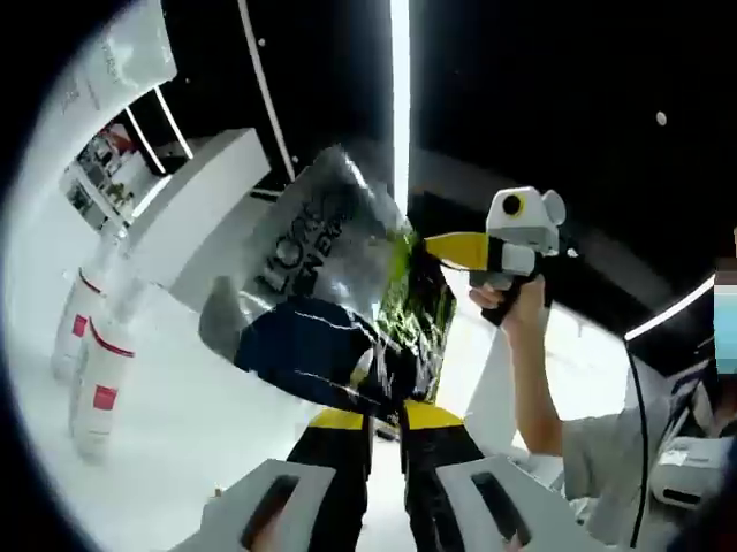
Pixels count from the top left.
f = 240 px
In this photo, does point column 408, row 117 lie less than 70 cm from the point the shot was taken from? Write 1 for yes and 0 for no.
0
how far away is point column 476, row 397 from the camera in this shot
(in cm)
Approximately 209.4 cm
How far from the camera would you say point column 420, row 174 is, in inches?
Approximately 85.6 in
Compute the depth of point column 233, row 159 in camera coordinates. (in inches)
Approximately 83.1 in
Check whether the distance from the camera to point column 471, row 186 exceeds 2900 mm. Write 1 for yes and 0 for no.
0
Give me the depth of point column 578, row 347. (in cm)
Approximately 217.8 cm
